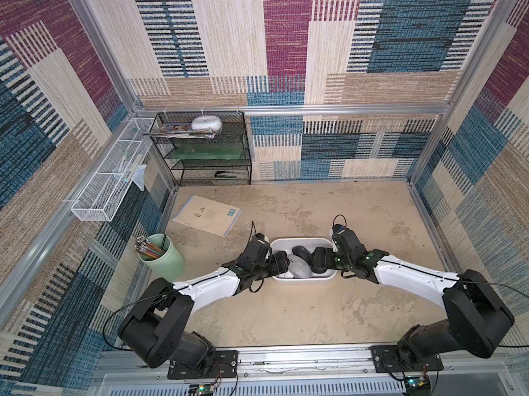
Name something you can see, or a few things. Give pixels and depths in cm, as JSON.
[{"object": "beige booklet", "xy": [211, 216], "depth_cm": 109.7}]
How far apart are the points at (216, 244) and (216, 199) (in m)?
0.23
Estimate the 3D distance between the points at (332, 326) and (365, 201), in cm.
58.3
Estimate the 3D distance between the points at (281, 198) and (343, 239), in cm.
51.9
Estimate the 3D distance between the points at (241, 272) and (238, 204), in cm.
53.2
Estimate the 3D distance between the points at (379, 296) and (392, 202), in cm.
46.4
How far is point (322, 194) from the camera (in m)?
1.19
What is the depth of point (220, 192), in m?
1.19
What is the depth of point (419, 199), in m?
1.21
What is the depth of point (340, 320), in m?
0.83
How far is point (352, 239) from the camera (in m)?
0.70
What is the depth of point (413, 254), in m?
0.98
